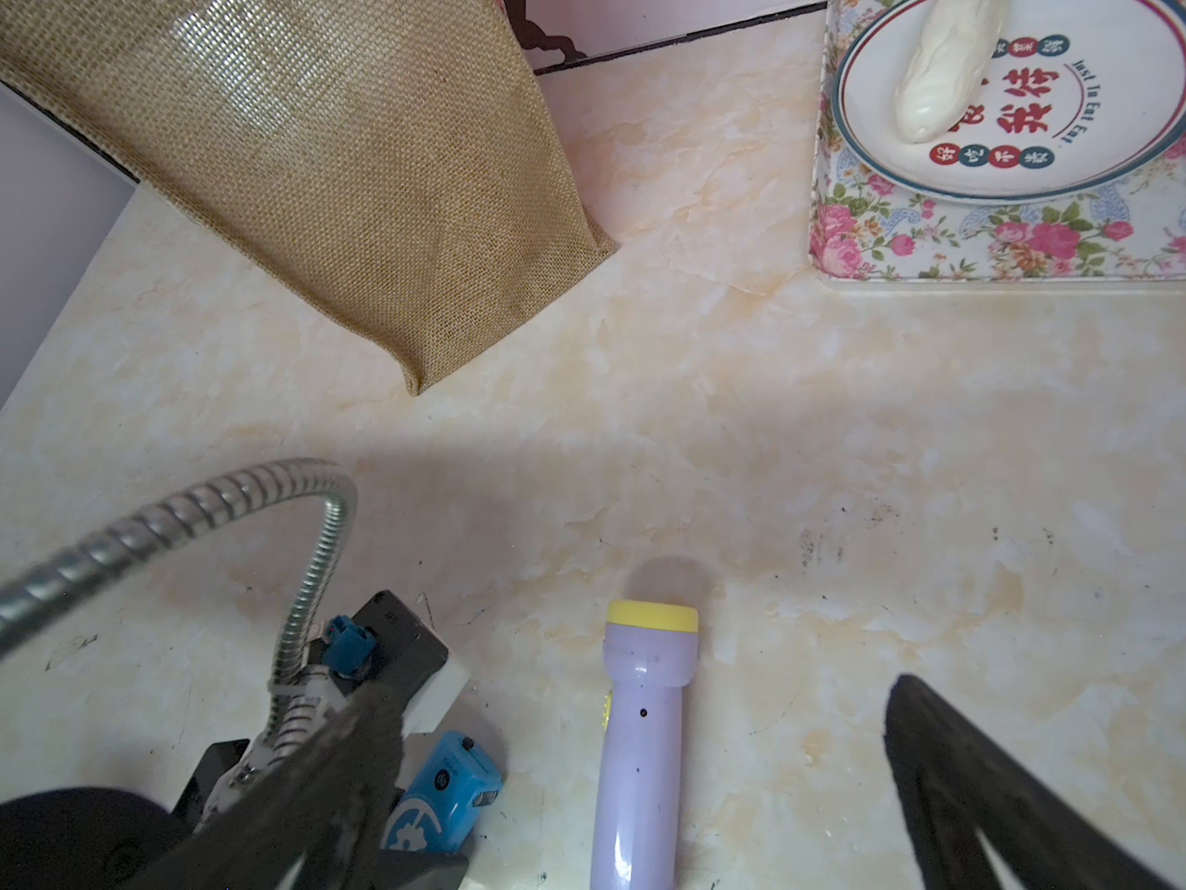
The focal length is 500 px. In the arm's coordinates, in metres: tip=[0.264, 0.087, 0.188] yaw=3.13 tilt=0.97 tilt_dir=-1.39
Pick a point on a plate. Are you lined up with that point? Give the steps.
Plate: pixel (1092, 94)
Spot straight below the gripper: (740, 709)
Gap right in the image ≈ 0.250 m
Gap up in the image ≈ 0.321 m
Image right, in the arm's axes = (cos(yaw), sin(yaw)) = (cos(3.13), sin(3.13)) = (-1.000, 0.012)
Image up, in the arm's axes = (-sin(yaw), cos(yaw)) = (-0.012, -1.000)
Move = gap right × image right + gap up × image up = 0.250 × (-1.000, 0.012) + 0.321 × (-0.012, -1.000) = (-0.254, -0.318) m
Goal = tip + move = (0.264, 0.087) + (-0.254, -0.318) = (0.010, -0.231) m
Distance to move = √((-0.254)² + (-0.318)²) = 0.407 m
Lined up (within 0.02 m)? 0.407 ≥ 0.02, so no
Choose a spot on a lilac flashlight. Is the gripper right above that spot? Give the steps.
Lilac flashlight: pixel (653, 635)
Spot straight below the gripper: (740, 709)
Gap right in the image ≈ -0.033 m
Gap up in the image ≈ 0.028 m
Image right, in the arm's axes = (cos(yaw), sin(yaw)) = (cos(3.13), sin(3.13)) = (-1.000, 0.012)
Image up, in the arm's axes = (-sin(yaw), cos(yaw)) = (-0.012, -1.000)
Move = gap right × image right + gap up × image up = -0.033 × (-1.000, 0.012) + 0.028 × (-0.012, -1.000) = (0.033, -0.028) m
Goal = tip + move = (0.264, 0.087) + (0.033, -0.028) = (0.297, 0.059) m
Distance to move = √(0.033² + (-0.028)²) = 0.043 m
Lined up (within 0.02 m)? 0.043 ≥ 0.02, so no
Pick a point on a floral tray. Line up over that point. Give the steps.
Floral tray: pixel (1161, 224)
Spot straight below the gripper: (740, 709)
Gap right in the image ≈ 0.255 m
Gap up in the image ≈ 0.226 m
Image right, in the arm's axes = (cos(yaw), sin(yaw)) = (cos(3.13), sin(3.13)) = (-1.000, 0.012)
Image up, in the arm's axes = (-sin(yaw), cos(yaw)) = (-0.012, -1.000)
Move = gap right × image right + gap up × image up = 0.255 × (-1.000, 0.012) + 0.226 × (-0.012, -1.000) = (-0.258, -0.223) m
Goal = tip + move = (0.264, 0.087) + (-0.258, -0.223) = (0.006, -0.136) m
Distance to move = √((-0.258)² + (-0.223)²) = 0.341 m
Lined up before moving (within 0.02 m)? 0.341 ≥ 0.02, so no
